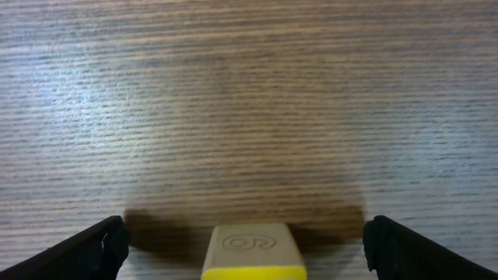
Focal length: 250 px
[request] What's the distance from my viewpoint to the tower at pixel x=253, y=250? A rough figure will do.
[reply] The depth is 8 centimeters.
